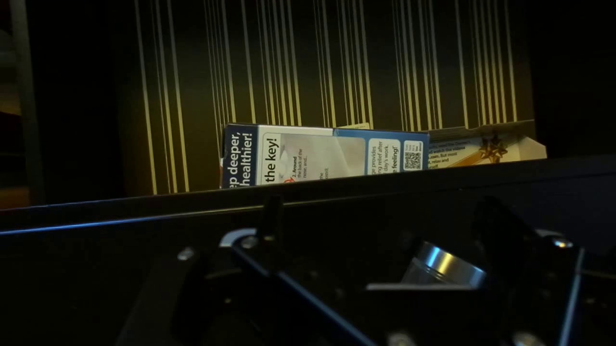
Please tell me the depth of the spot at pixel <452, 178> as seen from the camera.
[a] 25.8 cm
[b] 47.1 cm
a
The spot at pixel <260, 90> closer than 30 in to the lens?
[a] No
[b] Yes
b
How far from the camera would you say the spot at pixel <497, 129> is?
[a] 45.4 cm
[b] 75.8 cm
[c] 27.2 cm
a
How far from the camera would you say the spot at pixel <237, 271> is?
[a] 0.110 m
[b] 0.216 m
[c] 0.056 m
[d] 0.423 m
a
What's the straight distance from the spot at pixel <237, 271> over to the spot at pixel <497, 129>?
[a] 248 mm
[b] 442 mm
b
